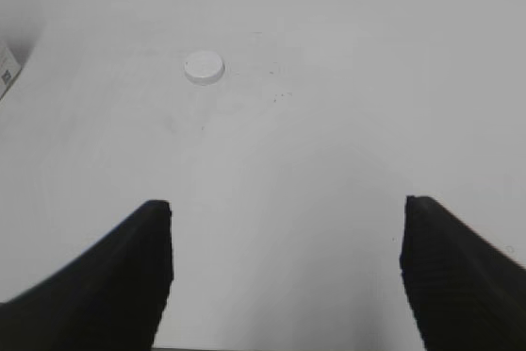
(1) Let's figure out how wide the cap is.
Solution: About 42 mm.
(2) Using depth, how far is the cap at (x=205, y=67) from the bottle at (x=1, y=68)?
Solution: About 188 mm.
